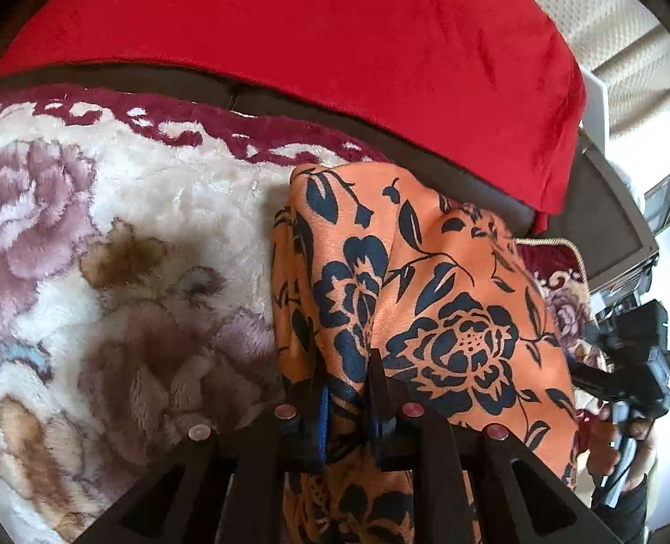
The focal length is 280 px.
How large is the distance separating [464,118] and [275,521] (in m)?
0.469

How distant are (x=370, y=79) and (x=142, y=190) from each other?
0.282 meters

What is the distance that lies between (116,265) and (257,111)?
234 millimetres

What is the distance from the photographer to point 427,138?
345mm

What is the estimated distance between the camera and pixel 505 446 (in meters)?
0.055

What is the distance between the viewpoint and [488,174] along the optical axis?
41.1 cm

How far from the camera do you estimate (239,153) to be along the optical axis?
0.679 feet

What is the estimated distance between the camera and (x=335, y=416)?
0.311 ft

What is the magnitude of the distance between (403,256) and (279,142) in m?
0.163

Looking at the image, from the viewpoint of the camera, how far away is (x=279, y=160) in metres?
0.218

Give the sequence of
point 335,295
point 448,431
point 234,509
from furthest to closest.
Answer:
point 335,295
point 448,431
point 234,509

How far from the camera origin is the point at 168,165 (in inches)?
6.57

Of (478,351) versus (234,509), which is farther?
(478,351)

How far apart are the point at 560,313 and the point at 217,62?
2.485 ft

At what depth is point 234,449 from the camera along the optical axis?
2.49 inches

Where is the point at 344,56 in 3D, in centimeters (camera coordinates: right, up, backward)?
(0.9, 25.5, -25.7)

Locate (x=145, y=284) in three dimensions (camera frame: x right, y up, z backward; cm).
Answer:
(-10.3, -0.6, -12.6)

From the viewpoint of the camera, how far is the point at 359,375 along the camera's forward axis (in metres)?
0.098

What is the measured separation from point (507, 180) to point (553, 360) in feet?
1.377

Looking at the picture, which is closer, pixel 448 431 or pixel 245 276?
pixel 448 431

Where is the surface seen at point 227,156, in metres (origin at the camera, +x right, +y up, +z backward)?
(-0.087, 0.095, -0.201)

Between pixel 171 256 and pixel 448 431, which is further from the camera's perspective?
pixel 171 256

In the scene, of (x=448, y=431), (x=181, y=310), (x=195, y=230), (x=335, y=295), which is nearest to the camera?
(x=448, y=431)
